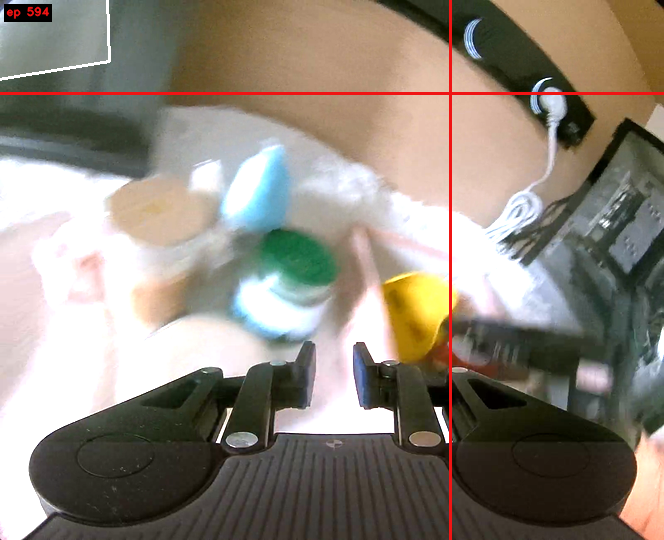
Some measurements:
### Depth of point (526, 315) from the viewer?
380 millimeters

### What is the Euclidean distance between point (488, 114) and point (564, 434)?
416 millimeters

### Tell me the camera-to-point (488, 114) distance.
342 millimeters

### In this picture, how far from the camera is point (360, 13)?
243 millimeters

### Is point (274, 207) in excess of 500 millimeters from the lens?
nope

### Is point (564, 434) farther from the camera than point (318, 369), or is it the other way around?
point (318, 369)

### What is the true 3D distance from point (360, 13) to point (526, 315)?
440 millimeters

